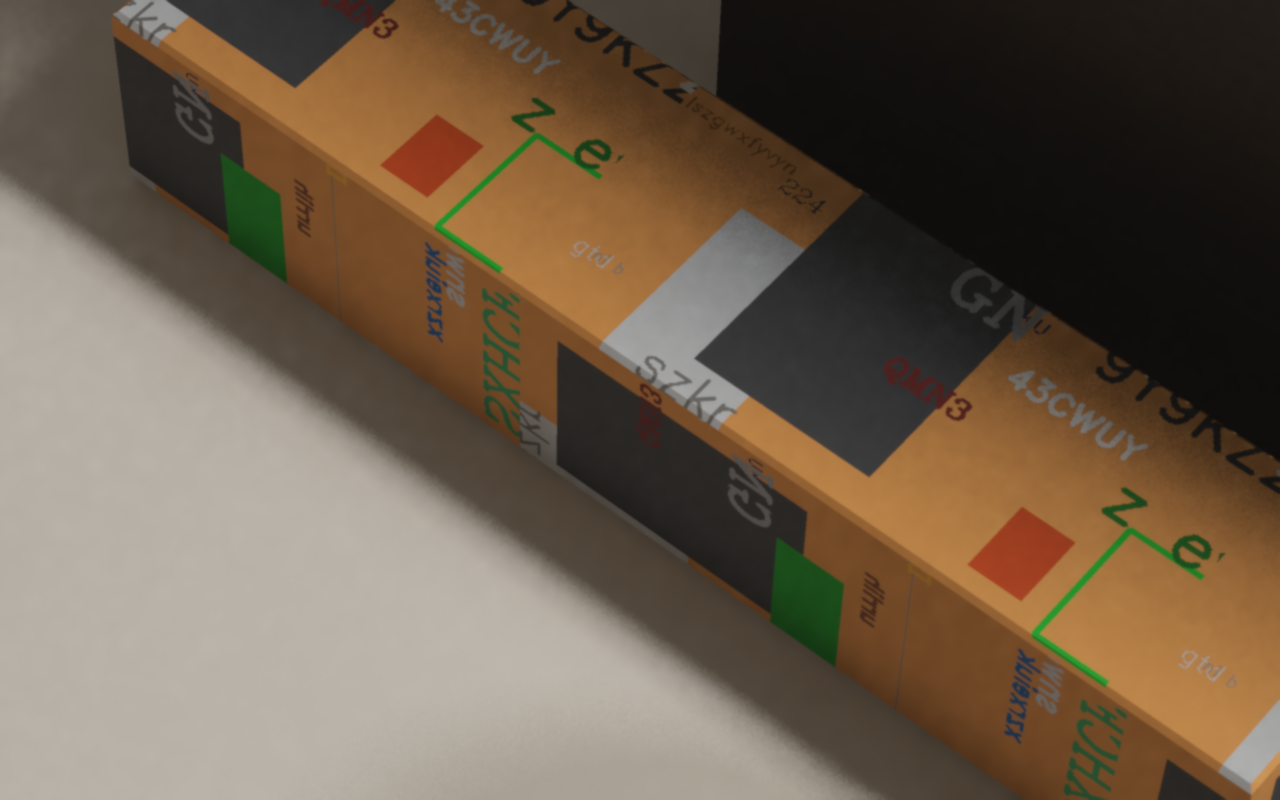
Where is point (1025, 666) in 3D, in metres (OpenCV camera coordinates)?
(0.048, 0.033, 0.542)

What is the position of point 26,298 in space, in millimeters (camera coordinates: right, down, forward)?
(-86, -14, 610)

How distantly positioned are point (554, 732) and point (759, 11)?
10.6 centimetres

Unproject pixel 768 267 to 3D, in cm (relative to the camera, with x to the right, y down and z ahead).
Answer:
(1.7, -1.7, 57.0)

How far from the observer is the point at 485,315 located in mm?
578

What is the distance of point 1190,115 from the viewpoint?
55.6 centimetres

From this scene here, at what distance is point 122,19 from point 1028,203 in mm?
126

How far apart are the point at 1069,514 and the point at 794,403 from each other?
3.8 cm

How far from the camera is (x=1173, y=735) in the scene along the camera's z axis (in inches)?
20.87

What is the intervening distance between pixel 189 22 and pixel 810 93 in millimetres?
87

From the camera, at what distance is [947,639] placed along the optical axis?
0.551 metres

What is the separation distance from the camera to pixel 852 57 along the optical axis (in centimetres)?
59.4

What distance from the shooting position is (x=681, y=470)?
0.569 meters

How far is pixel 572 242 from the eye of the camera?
0.572 metres

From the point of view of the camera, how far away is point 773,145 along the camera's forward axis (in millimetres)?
582

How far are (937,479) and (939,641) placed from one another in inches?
0.82

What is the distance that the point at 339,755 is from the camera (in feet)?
1.864

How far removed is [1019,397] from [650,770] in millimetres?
69
